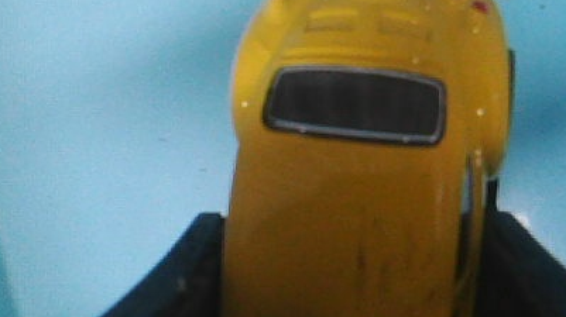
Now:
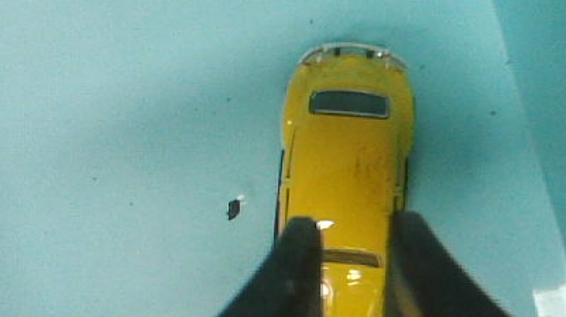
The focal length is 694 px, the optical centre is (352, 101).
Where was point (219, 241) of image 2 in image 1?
hidden
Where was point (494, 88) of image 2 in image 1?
out of view
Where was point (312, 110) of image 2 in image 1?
moved
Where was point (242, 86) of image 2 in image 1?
hidden
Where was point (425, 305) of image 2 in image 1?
on the gripper
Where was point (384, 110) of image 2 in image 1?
moved
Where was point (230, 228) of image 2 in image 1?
hidden
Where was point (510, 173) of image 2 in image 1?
out of view
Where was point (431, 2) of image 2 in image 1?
out of view
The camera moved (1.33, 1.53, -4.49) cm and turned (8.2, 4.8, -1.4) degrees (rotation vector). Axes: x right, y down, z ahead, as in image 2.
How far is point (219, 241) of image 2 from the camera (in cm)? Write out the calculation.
In image 1: hidden, so can't triangulate
Depth ≈ 25.8 cm
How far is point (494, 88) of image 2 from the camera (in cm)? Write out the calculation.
In image 1: out of view, so can't triangulate
Depth ≈ 26.4 cm
